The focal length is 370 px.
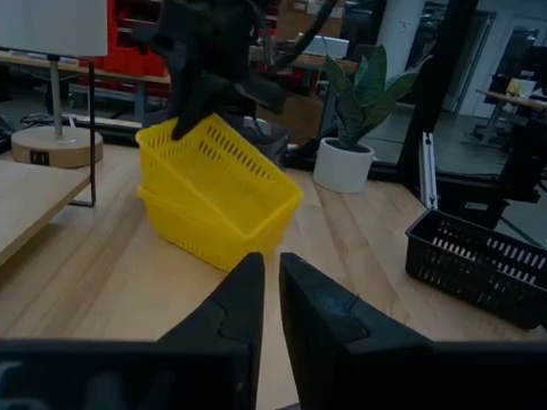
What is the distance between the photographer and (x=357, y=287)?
1.355ft

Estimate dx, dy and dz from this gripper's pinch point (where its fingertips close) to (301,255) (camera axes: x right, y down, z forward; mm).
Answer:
(32, 42, 343)

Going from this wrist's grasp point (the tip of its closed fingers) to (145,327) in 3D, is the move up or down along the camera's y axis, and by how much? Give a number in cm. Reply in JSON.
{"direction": "down", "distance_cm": 8.2}

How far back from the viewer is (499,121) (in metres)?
3.616

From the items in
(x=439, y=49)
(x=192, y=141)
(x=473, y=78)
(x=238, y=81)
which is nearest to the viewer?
(x=238, y=81)

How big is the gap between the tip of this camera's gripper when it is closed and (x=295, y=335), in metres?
0.025

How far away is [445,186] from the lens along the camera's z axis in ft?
2.448

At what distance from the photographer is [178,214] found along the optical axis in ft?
1.235

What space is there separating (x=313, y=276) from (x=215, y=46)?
12.23 inches

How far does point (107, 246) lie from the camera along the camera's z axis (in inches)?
15.54

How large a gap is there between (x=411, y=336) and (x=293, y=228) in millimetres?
453

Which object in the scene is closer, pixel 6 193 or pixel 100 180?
pixel 6 193

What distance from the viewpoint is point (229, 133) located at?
1.398 feet

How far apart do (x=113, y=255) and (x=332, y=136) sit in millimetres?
481

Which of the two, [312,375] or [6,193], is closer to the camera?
[312,375]

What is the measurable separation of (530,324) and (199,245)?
345mm

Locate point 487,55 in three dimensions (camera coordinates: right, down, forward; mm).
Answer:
(2170, -1530, 3939)

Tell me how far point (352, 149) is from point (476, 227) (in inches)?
9.76

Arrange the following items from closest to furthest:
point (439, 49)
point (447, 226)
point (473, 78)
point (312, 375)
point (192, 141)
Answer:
point (312, 375)
point (192, 141)
point (447, 226)
point (439, 49)
point (473, 78)

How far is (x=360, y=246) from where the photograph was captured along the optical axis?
503mm

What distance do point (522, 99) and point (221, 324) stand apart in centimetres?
396.9

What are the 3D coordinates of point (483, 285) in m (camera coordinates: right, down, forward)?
(0.220, 0.085, 0.403)

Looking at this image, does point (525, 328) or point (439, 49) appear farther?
point (439, 49)

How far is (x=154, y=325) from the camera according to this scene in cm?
30.4

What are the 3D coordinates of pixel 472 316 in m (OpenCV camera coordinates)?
(0.209, 0.117, 0.404)

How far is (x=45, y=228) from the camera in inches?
15.86

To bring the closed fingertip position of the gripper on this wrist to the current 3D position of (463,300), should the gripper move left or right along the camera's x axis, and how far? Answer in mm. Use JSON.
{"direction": "right", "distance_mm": 210}
